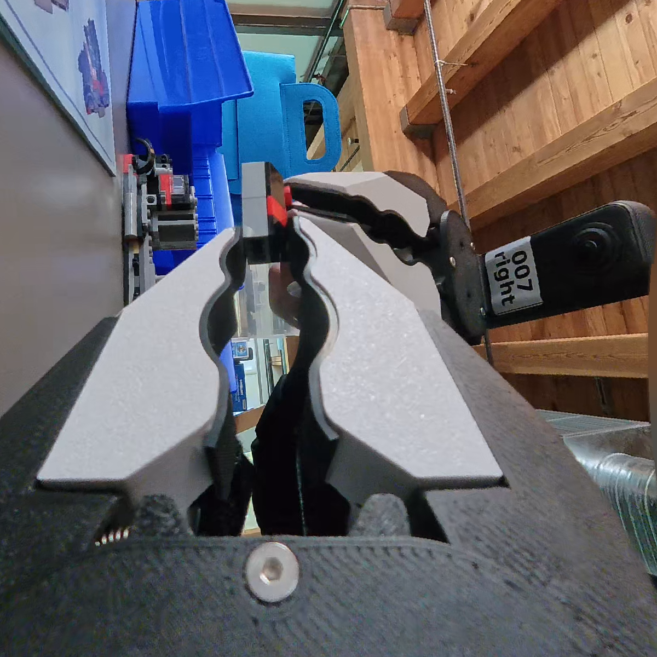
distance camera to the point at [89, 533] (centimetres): 5.7
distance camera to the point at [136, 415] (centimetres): 7.2
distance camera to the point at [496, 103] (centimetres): 365.5
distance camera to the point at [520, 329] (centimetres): 374.2
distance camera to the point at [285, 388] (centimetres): 16.4
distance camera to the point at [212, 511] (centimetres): 14.6
